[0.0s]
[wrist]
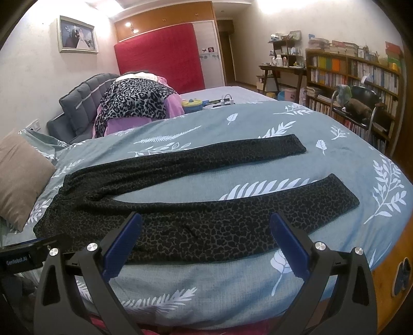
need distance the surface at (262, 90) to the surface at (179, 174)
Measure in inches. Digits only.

137.9

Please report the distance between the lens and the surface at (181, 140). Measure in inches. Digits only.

24.7

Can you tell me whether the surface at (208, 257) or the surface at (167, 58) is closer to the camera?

surface at (208, 257)

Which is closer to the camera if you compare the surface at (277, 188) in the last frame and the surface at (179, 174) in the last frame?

surface at (277, 188) in the last frame

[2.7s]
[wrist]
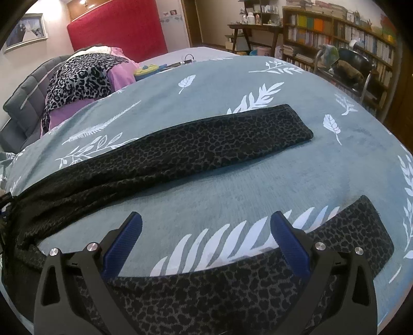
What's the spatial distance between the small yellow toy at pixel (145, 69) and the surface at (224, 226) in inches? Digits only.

48.9

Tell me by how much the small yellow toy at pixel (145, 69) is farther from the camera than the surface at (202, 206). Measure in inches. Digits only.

30.9

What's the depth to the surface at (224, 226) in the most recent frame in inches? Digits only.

7.0

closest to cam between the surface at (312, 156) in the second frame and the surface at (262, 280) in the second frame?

surface at (262, 280) in the second frame

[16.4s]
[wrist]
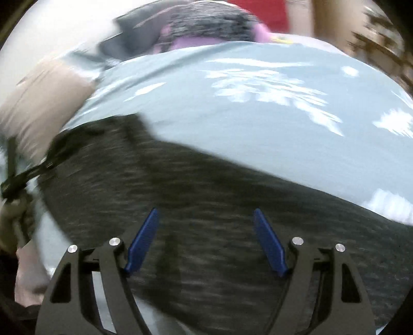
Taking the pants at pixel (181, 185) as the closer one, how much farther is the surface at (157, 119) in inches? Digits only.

4.0

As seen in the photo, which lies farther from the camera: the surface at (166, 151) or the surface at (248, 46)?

surface at (248, 46)

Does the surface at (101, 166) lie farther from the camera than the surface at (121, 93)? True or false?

false

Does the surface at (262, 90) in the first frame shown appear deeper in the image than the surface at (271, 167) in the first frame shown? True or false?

true

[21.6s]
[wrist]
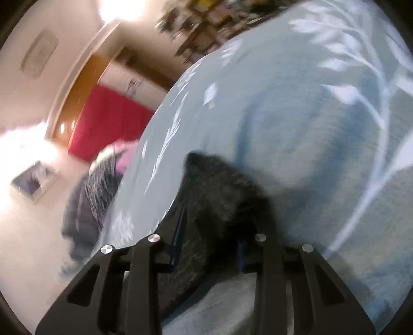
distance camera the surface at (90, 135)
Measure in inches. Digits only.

112.1

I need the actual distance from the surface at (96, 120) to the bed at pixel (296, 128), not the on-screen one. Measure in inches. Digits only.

148.3

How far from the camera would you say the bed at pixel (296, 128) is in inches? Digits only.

3.7

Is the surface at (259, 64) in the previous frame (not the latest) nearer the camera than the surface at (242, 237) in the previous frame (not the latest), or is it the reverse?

surface at (242, 237) in the previous frame (not the latest)

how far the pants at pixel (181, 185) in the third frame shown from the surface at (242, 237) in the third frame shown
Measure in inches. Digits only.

3.2

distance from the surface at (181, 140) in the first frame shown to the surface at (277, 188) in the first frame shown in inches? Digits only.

16.4

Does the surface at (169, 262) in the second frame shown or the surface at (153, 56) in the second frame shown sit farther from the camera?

surface at (153, 56) in the second frame shown

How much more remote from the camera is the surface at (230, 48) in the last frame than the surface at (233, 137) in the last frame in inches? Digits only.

7.0

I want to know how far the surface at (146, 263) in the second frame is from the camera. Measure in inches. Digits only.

6.2

